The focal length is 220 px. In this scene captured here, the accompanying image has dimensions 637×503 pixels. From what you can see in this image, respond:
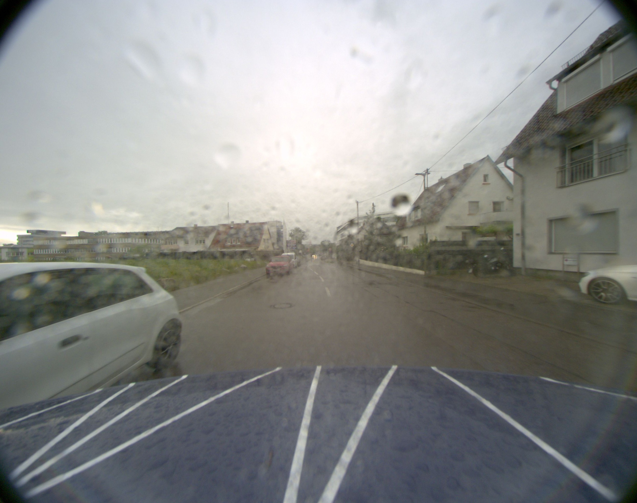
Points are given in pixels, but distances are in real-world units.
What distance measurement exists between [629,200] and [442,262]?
717 centimetres

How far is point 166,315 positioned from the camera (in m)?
3.27

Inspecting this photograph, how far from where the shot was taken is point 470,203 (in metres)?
19.7

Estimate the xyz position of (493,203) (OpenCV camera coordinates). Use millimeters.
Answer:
(15319, -4432, 19739)

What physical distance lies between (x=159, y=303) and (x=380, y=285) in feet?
30.5

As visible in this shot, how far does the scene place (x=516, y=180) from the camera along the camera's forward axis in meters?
11.4

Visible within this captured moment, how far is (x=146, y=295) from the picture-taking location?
123 inches

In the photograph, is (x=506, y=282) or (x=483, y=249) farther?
(x=483, y=249)

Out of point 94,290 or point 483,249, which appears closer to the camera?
point 94,290

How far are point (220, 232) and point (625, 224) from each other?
5545cm

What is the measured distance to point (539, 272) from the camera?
10499 mm

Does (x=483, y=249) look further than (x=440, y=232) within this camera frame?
No

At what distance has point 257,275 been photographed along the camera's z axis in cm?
1722

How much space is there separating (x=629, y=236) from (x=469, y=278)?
16.6 ft

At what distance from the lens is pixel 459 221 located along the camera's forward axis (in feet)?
64.5

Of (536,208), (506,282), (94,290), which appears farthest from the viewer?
(536,208)

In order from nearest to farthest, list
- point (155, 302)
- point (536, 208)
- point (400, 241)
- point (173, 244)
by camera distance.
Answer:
point (155, 302)
point (536, 208)
point (400, 241)
point (173, 244)

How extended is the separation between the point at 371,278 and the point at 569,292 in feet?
27.5

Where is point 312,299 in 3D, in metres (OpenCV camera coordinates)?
(-0.25, 1.64, 8.07)

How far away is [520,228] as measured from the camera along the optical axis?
11356mm

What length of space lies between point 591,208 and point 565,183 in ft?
5.25

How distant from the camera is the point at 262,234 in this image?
49.4 metres

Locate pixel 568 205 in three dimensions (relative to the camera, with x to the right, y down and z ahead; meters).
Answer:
(10.17, -1.99, 9.15)
